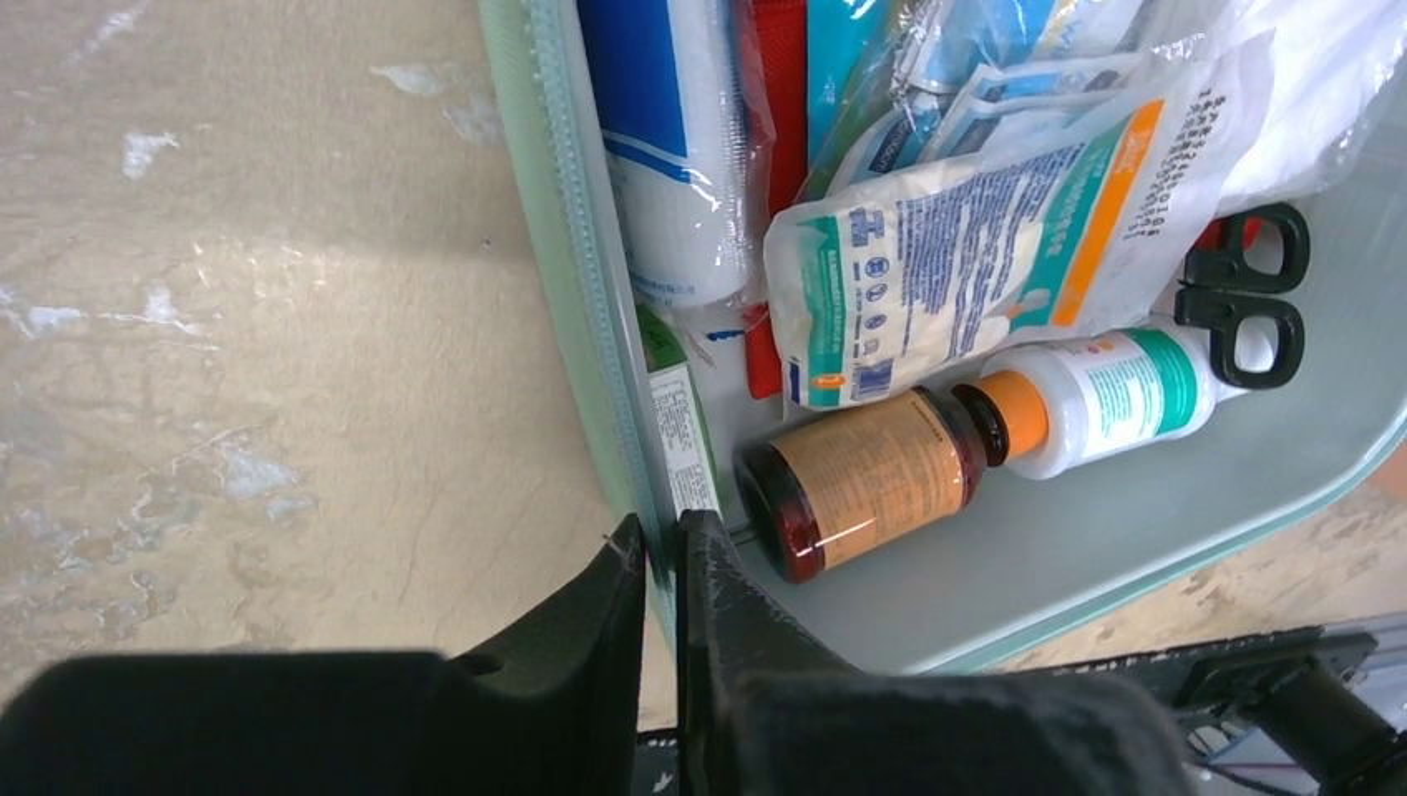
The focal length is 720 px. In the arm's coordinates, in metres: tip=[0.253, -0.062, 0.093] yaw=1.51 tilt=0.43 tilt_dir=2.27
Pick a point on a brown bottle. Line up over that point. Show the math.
Brown bottle: at (871, 471)
Spot straight below the gripper: (602, 352)
Offset right in the picture ≈ 0.072 m
Offset up in the picture ≈ -0.031 m
Picture right, in the arm's axes = (cos(yaw), sin(yaw)) = (cos(1.51), sin(1.51)) = (0.061, 0.998)
Picture up, in the arm's axes = (-sin(yaw), cos(yaw)) = (-0.998, 0.061)
Move = offset right × picture right + offset up × picture up = 0.072 × (0.061, 0.998) + (-0.031) × (-0.998, 0.061) = (0.035, 0.070) m
Goal = tip + move = (0.253, -0.062) + (0.035, 0.070) = (0.288, 0.008) m
Distance to move = √(0.035² + 0.070²) = 0.078 m
Lined up already (within 0.02 m)? 0.078 ≥ 0.02, so no
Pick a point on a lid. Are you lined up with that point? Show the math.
Lid: at (1009, 388)
Spot straight below the gripper: (602, 352)
Offset right in the picture ≈ 0.126 m
Offset up in the picture ≈ -0.016 m
Picture right, in the arm's axes = (cos(yaw), sin(yaw)) = (cos(1.51), sin(1.51)) = (0.061, 0.998)
Picture up, in the arm's axes = (-sin(yaw), cos(yaw)) = (-0.998, 0.061)
Move = offset right × picture right + offset up × picture up = 0.126 × (0.061, 0.998) + (-0.016) × (-0.998, 0.061) = (0.024, 0.125) m
Goal = tip + move = (0.253, -0.062) + (0.024, 0.125) = (0.277, 0.063) m
Distance to move = √(0.024² + 0.125²) = 0.127 m
Lined up (within 0.02 m)? 0.127 ≥ 0.02, so no
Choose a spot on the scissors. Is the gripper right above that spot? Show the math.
Scissors: at (1228, 291)
Spot straight below the gripper: (602, 352)
Offset right in the picture ≈ 0.198 m
Offset up in the picture ≈ 0.012 m
Picture right, in the arm's axes = (cos(yaw), sin(yaw)) = (cos(1.51), sin(1.51)) = (0.061, 0.998)
Picture up, in the arm's axes = (-sin(yaw), cos(yaw)) = (-0.998, 0.061)
Move = offset right × picture right + offset up × picture up = 0.198 × (0.061, 0.998) + 0.012 × (-0.998, 0.061) = (0.000, 0.198) m
Goal = tip + move = (0.253, -0.062) + (0.000, 0.198) = (0.253, 0.136) m
Distance to move = √(0.000² + 0.198²) = 0.198 m
Lined up (within 0.02 m)? 0.198 ≥ 0.02, so no
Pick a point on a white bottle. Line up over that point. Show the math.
White bottle: at (1120, 390)
Spot straight below the gripper: (602, 352)
Offset right in the picture ≈ 0.160 m
Offset up in the picture ≈ -0.016 m
Picture right, in the arm's axes = (cos(yaw), sin(yaw)) = (cos(1.51), sin(1.51)) = (0.061, 0.998)
Picture up, in the arm's axes = (-sin(yaw), cos(yaw)) = (-0.998, 0.061)
Move = offset right × picture right + offset up × picture up = 0.160 × (0.061, 0.998) + (-0.016) × (-0.998, 0.061) = (0.026, 0.159) m
Goal = tip + move = (0.253, -0.062) + (0.026, 0.159) = (0.279, 0.097) m
Distance to move = √(0.026² + 0.159²) = 0.161 m
Lined up already (within 0.02 m)? 0.161 ≥ 0.02, so no
